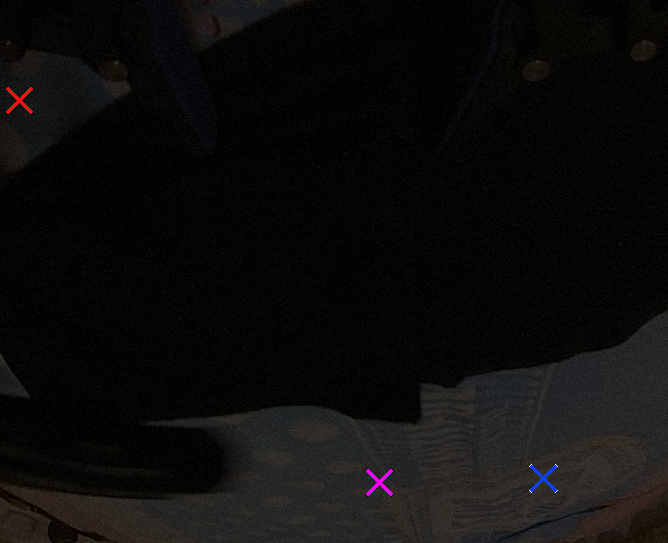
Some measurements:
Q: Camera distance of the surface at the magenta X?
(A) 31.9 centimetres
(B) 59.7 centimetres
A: (A)
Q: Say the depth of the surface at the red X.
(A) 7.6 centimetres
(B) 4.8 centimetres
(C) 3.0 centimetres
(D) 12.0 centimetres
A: (D)
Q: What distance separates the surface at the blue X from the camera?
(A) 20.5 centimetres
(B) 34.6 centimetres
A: (B)
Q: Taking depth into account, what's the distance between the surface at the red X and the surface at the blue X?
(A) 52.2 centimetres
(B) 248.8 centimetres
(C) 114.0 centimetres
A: (A)
